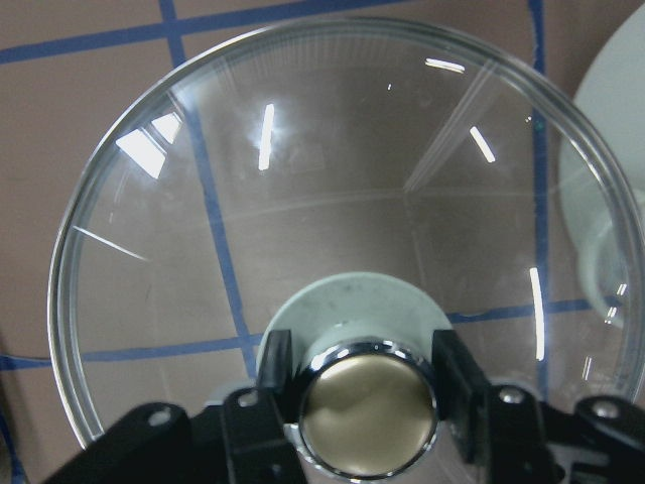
Does the camera see the surface at (x=501, y=67) at a greater distance than the surface at (x=57, y=79)? Reply YES or NO. -> NO
The surface at (x=239, y=46) is how far from the camera, in cm? Round it. -> roughly 18 cm
Is it the surface at (x=497, y=297) or the surface at (x=339, y=28) that's closer to the camera? -> the surface at (x=339, y=28)
How far does the camera sit from the surface at (x=89, y=133), in cm? Round it. -> roughly 33 cm
Find the real distance, not the image one, between the surface at (x=239, y=46) and the surface at (x=497, y=297). Give it in cm. Round it. -> roughly 28 cm
Estimate the real-world distance between the surface at (x=240, y=29) and the surface at (x=339, y=28). Give it in cm. Round it. -> roughly 16 cm
